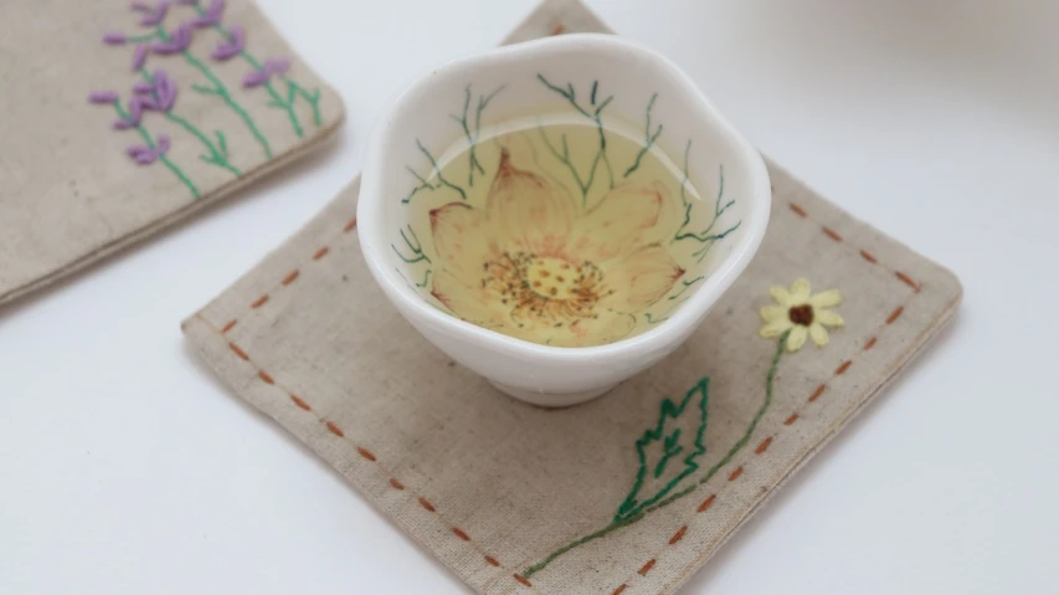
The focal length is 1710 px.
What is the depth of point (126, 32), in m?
0.36
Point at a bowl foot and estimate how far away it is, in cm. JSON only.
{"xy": [551, 396], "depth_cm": 31.1}
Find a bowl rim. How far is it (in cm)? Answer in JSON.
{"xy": [528, 347], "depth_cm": 27.9}
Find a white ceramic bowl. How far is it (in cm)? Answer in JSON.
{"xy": [570, 95], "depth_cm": 32.4}
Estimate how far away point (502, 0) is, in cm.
38.2
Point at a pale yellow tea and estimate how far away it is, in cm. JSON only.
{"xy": [556, 231], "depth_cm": 32.8}
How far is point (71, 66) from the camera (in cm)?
35.9
